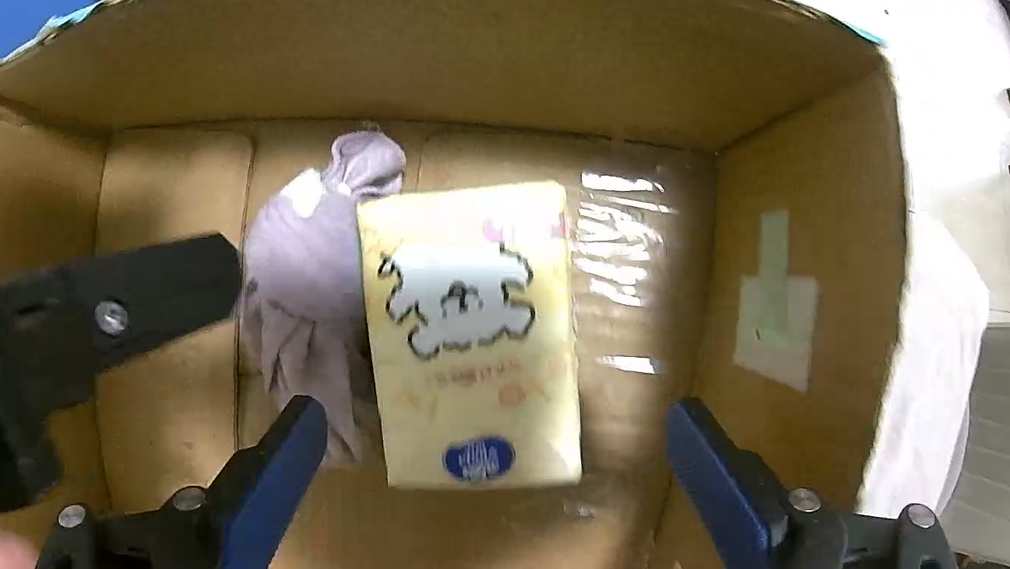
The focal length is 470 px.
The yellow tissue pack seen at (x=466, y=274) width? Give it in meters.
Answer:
0.058 meters
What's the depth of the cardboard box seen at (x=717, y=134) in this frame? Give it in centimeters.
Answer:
14.2 centimeters
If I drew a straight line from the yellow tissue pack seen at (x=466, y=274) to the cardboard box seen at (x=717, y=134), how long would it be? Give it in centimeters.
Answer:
9.8 centimeters
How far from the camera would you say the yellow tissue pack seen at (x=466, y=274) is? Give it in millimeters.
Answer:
126 millimeters
